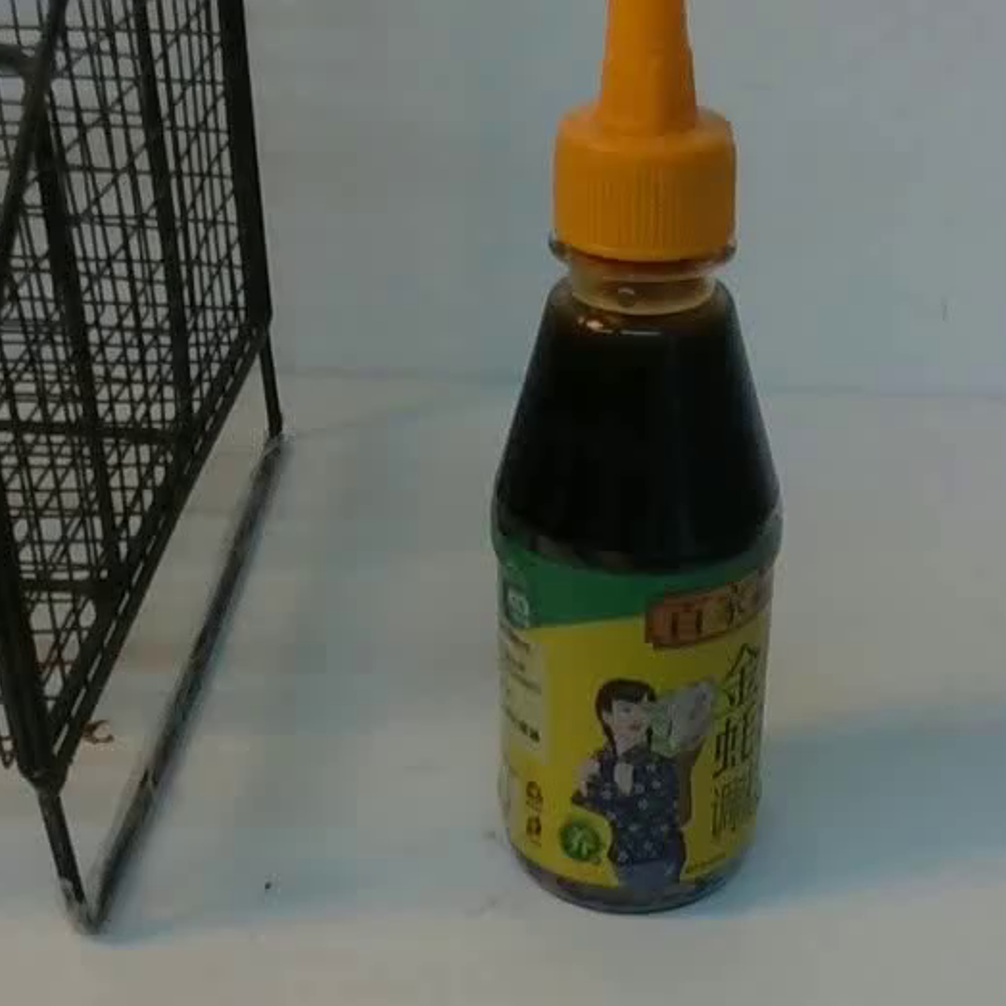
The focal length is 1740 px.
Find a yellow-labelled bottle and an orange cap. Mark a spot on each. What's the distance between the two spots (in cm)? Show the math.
Yellow-labelled bottle: at (632, 494), depth ≈ 29.6 cm
Orange cap: at (642, 154), depth ≈ 26.9 cm
Gap across the image ≈ 4.9 cm
Depth gap = 29.6 - 26.9 = 2.7 cm
Straight-line distance = √(gap across the image² + depth gap²) = √(4.9² + 2.7²) = 5.6 cm
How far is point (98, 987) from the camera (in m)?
0.333
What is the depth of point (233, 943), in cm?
34.5
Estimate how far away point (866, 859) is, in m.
0.372
